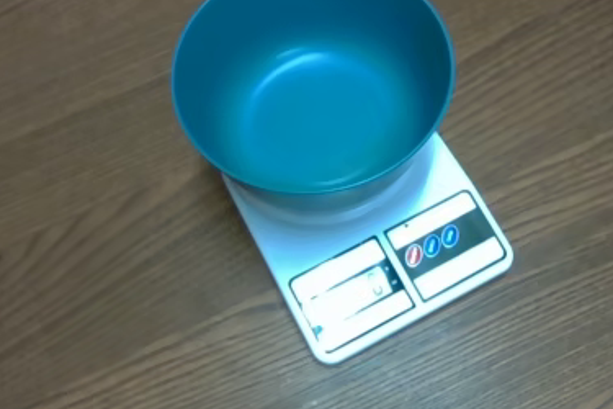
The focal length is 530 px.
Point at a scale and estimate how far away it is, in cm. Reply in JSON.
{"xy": [378, 259], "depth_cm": 36.1}
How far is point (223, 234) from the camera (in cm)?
39.3
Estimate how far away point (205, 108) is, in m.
0.339
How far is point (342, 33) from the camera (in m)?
0.379
